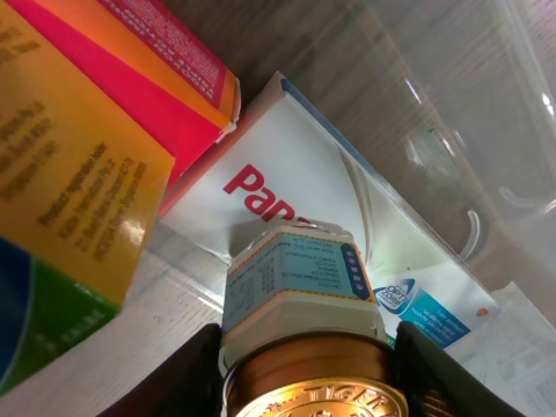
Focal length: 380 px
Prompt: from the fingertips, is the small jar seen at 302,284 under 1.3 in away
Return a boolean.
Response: True

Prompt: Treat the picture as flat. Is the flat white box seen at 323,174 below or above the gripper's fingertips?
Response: Above

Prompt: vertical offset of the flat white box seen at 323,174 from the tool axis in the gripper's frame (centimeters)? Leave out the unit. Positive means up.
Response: 3.4

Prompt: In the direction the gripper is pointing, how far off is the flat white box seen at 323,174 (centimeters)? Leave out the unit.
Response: 2.9

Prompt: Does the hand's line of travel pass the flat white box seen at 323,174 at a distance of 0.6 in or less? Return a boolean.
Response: False

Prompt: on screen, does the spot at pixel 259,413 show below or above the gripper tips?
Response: Below

